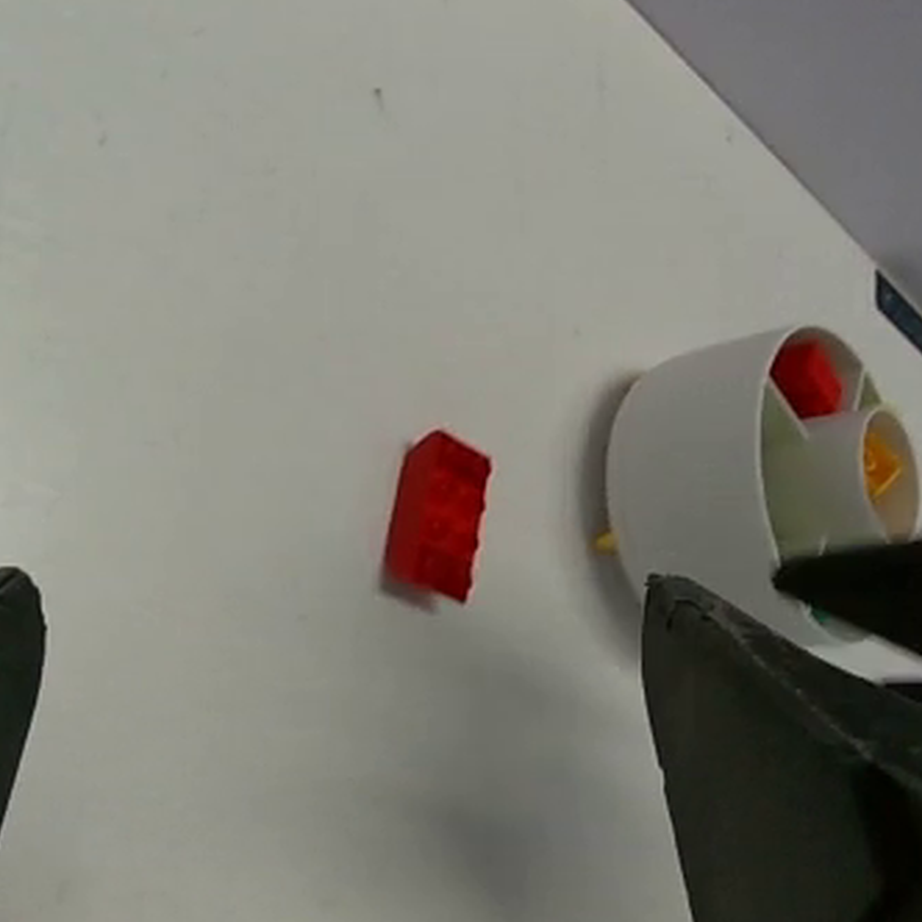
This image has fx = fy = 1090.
how far in front of the tool tip is the red lego located at (437,515), along the approach

Approx. 177 mm.

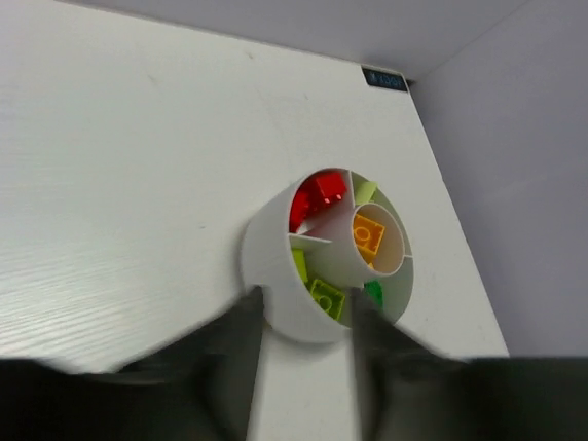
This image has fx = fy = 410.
how far in front of the tool tip is the red lego located at (300,208), along the approach

Approx. 151 mm.

